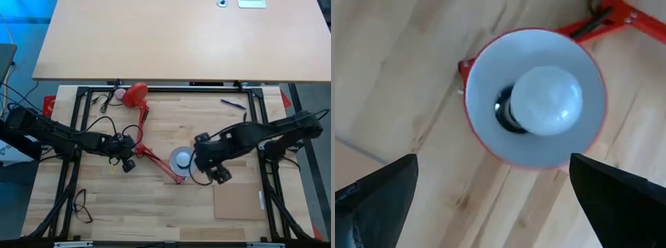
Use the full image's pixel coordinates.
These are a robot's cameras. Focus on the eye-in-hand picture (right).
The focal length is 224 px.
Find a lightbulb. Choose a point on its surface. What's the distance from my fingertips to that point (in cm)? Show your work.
Where the fingertips would meet: pixel (495, 162), depth ≈ 10.9 cm
Lightbulb: pixel (546, 100), depth ≈ 18.0 cm
Ahead = object depth − fingertip depth = 18.0 − 10.9 = 7.1 cm
Right of the fingertips ≈ 4.9 cm
Down from the fingertips ≈ -3.8 cm
Distance = √(ahead² + right² + down²) = √(7.1² + 4.9² + (-3.8)²) = 9.4 cm
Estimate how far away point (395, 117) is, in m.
0.302
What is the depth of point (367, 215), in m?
0.065
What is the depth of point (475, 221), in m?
0.323
